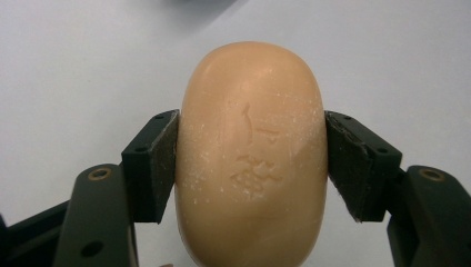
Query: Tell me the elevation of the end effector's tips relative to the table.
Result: 83 mm.
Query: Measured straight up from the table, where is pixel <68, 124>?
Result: 0 mm.
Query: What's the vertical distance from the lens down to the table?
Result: 185 mm.
